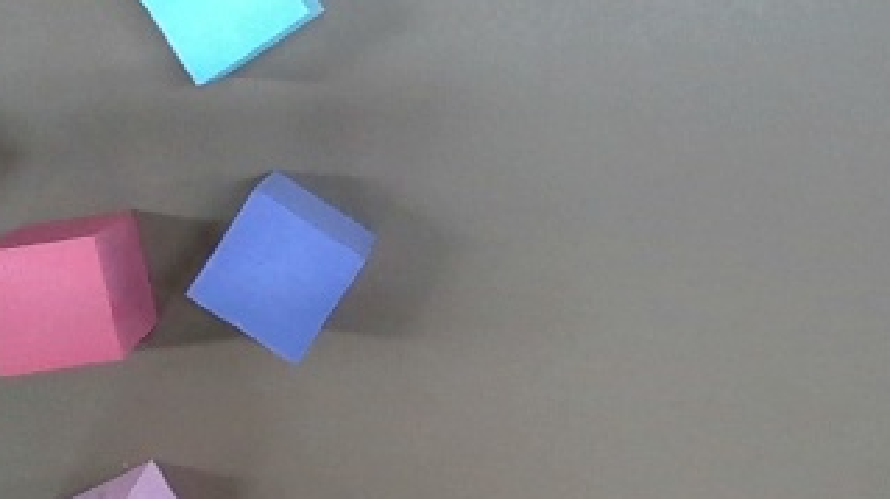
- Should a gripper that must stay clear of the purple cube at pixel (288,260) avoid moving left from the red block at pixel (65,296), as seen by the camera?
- No.
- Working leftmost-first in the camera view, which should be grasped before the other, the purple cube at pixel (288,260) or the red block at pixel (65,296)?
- The red block.
